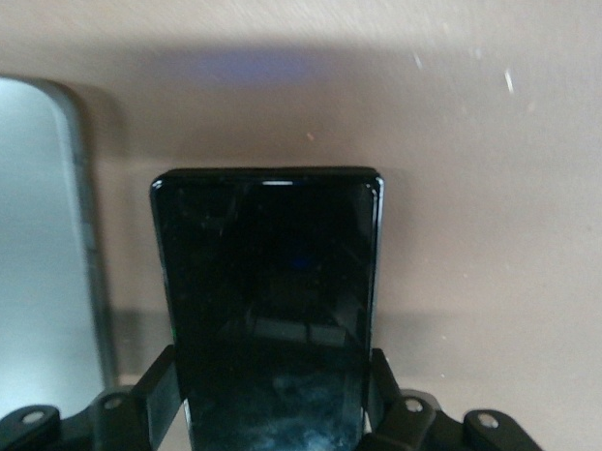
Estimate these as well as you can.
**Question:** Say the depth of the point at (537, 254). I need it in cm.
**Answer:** Looks like 13.5cm.

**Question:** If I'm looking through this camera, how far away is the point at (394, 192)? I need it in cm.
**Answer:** I'd estimate 12.6cm.

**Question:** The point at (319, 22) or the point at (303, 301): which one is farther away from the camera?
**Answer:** the point at (303, 301)

